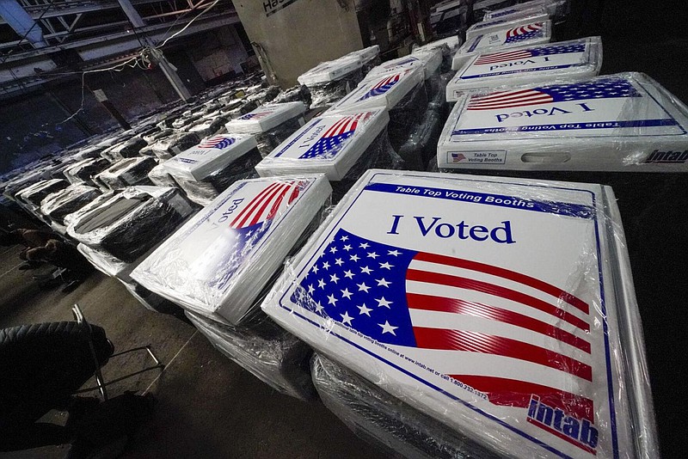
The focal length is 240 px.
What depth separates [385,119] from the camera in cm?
138

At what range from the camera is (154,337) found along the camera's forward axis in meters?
2.21

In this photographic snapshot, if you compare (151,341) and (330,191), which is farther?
(151,341)

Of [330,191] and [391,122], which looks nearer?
[330,191]

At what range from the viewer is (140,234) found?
1.46 meters

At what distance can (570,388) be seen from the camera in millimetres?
423

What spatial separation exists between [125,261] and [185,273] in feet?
3.06

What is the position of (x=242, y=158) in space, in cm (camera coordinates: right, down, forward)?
(-76, -53, 182)

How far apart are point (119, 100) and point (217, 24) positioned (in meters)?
7.04

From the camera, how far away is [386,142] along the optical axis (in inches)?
56.2

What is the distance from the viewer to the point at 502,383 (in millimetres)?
451

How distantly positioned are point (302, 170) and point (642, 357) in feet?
3.85

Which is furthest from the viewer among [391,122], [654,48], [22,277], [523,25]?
[22,277]

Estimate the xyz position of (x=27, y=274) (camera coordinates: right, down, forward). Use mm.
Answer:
(-5655, 806, 4332)

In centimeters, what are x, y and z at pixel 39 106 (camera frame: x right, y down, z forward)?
(-1168, -473, 930)

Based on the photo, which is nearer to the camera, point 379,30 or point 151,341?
point 151,341

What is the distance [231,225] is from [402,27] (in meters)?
4.28

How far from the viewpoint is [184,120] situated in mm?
4504

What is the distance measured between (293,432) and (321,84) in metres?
2.90

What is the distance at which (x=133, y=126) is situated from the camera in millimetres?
7844

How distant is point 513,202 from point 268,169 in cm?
111

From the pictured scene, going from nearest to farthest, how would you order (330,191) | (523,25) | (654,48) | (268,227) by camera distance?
1. (268,227)
2. (330,191)
3. (523,25)
4. (654,48)

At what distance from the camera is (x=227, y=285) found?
0.78 m
